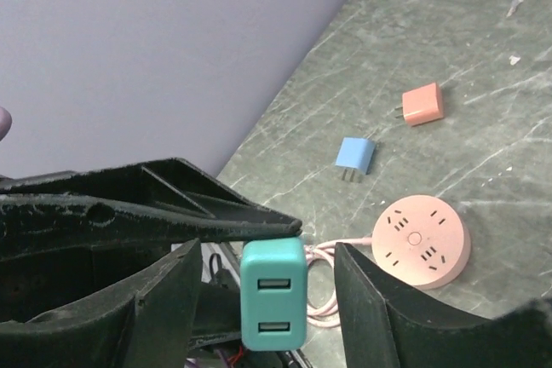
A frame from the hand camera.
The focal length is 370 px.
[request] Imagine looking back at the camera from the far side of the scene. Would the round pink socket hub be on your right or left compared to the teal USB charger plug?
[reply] left
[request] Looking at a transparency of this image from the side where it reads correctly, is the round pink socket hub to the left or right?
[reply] right
